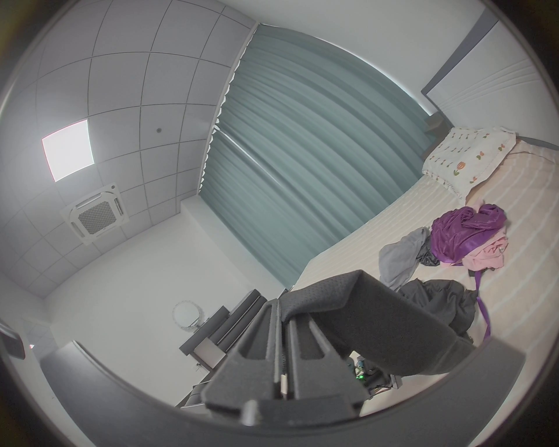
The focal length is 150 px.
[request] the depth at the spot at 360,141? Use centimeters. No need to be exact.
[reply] 127 centimeters
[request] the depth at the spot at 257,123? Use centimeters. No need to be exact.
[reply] 173 centimeters
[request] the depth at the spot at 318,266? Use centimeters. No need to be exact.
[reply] 145 centimeters
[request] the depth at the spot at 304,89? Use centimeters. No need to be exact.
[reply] 127 centimeters
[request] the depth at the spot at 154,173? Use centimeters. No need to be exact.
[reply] 186 centimeters
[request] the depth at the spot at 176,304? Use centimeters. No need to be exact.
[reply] 213 centimeters
